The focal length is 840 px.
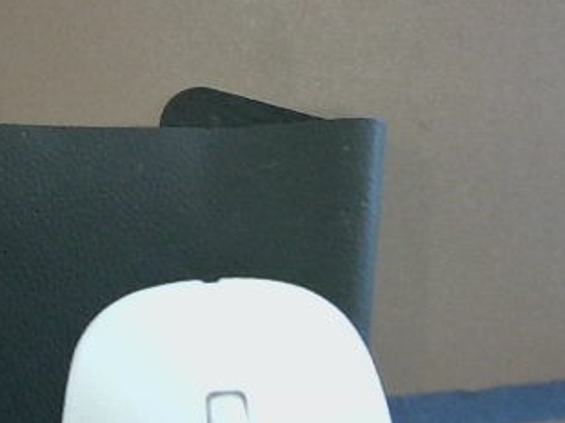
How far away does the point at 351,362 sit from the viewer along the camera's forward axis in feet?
0.52

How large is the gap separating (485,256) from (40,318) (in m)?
0.12

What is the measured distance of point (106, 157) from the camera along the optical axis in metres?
0.22

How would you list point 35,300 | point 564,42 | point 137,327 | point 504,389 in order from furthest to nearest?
point 564,42
point 504,389
point 35,300
point 137,327

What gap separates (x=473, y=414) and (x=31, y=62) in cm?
14.7

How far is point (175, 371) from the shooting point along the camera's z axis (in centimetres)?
15.4

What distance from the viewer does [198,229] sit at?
21.7cm

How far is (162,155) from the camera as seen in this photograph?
0.22m

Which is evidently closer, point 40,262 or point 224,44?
point 40,262

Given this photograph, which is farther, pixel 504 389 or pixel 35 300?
pixel 504 389

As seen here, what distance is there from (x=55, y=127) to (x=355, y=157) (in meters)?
0.08

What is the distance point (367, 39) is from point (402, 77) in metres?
0.01

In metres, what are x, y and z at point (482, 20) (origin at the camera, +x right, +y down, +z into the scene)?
(0.056, -0.054, 0.247)

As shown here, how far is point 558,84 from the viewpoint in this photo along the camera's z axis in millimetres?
247

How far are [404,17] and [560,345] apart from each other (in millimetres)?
98

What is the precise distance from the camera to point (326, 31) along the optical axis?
238mm

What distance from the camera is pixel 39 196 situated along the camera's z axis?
0.691 ft

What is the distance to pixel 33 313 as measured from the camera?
0.20 m

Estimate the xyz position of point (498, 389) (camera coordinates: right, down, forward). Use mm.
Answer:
(55, 45, 226)

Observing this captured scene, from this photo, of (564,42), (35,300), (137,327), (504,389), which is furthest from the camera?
(564,42)

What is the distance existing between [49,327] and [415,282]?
9.5 cm

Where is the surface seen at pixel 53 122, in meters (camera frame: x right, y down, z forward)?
(-0.061, -0.024, 0.218)
